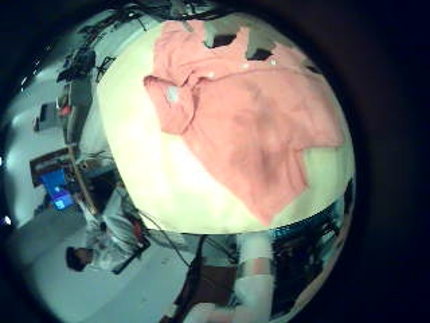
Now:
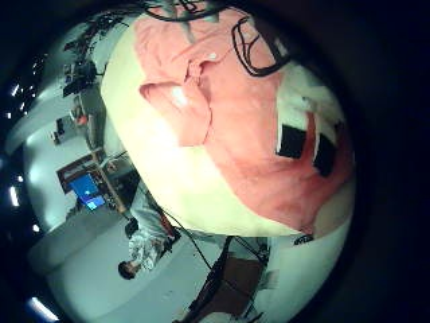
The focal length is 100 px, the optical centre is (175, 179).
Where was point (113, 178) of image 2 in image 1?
[86, 177]
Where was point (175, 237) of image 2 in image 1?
[144, 245]
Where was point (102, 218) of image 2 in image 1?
[70, 220]
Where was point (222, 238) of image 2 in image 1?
[195, 242]
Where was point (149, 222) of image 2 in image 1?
[119, 229]
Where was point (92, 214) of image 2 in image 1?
[59, 214]
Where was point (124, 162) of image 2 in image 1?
[98, 162]
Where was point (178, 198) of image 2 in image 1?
[157, 199]
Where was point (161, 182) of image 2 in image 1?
[143, 183]
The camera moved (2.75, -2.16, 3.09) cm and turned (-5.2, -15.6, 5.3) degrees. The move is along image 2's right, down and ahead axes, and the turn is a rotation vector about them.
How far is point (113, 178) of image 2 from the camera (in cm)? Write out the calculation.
Same point in image 1: (86, 177)
Lens distortion: too large to triangulate
Depth by eye ≈ 96.8 cm
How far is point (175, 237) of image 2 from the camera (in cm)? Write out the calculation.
Same point in image 1: (144, 245)
Lens distortion: too large to triangulate
Depth by eye ≈ 126.0 cm
